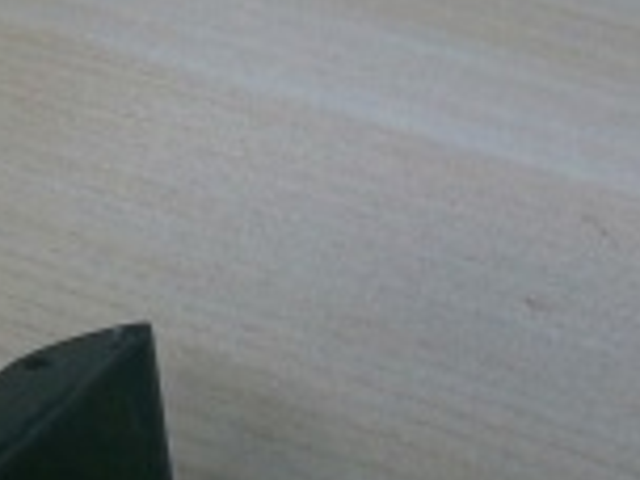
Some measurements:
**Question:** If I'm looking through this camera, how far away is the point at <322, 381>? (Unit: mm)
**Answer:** Around 106 mm.

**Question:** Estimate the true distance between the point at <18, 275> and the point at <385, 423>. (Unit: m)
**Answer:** Around 0.049 m.

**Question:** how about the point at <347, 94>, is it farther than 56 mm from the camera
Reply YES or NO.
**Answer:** YES.

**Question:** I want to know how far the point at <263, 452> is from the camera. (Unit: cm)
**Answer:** Around 10.3 cm.

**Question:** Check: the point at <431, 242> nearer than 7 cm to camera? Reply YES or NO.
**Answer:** NO.

